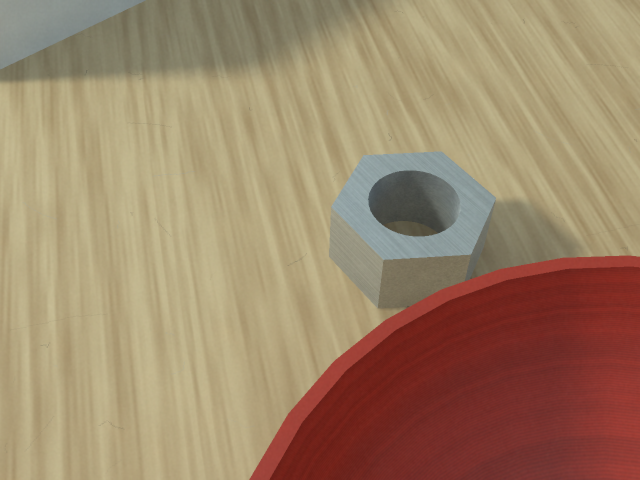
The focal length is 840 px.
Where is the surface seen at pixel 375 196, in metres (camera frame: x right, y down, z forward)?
(0.015, -0.012, 0.231)

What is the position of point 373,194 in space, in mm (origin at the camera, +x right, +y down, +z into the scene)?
(15, -12, 229)

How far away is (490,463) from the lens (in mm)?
180

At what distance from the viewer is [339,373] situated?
153 millimetres

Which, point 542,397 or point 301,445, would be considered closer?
point 301,445

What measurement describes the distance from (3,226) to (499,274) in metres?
0.146

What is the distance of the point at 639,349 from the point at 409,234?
3.09 inches

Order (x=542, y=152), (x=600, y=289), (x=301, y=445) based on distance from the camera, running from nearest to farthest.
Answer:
(x=301, y=445)
(x=600, y=289)
(x=542, y=152)

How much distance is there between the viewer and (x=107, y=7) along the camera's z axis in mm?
308

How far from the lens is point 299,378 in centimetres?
20.9

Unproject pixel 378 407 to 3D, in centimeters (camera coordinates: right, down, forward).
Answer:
(1.2, 3.3, 16.5)

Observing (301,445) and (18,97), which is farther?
(18,97)

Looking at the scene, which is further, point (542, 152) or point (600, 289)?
point (542, 152)

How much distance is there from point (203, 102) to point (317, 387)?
152mm

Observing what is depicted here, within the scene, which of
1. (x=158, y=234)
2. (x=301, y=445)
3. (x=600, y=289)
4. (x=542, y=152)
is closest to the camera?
(x=301, y=445)

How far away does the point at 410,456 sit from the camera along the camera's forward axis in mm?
172

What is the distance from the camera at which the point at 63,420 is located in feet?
0.655

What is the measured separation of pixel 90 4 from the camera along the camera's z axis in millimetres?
302

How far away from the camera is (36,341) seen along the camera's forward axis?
214 millimetres

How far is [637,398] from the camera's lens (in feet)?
0.603

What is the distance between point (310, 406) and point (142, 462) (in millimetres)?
63

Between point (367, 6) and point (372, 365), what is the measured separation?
7.73 inches

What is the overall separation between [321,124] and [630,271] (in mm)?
127
